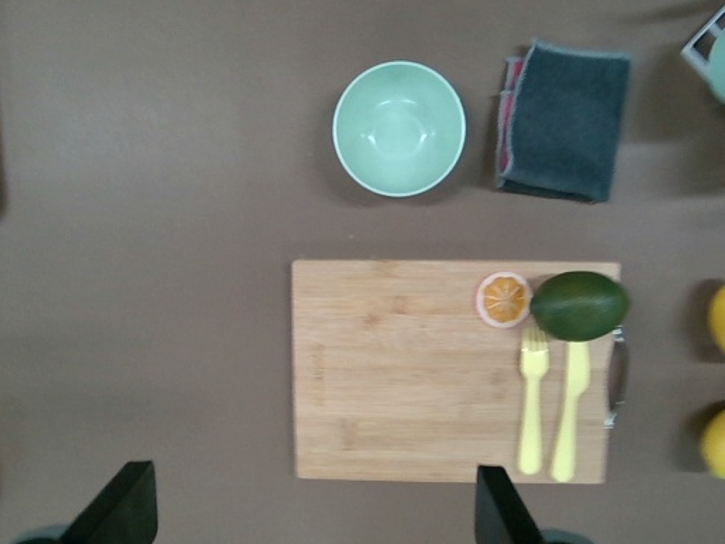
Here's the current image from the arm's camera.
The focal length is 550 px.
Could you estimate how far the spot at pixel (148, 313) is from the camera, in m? About 0.585 m from the camera.
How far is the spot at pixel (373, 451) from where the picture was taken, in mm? It's 581 mm away.
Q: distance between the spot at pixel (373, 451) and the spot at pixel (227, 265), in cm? I get 25.2 cm.
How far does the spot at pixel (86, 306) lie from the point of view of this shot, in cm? Close to 58.7 cm.
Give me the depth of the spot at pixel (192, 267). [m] Looks like 0.576 m.
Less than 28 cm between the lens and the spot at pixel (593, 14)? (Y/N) N.
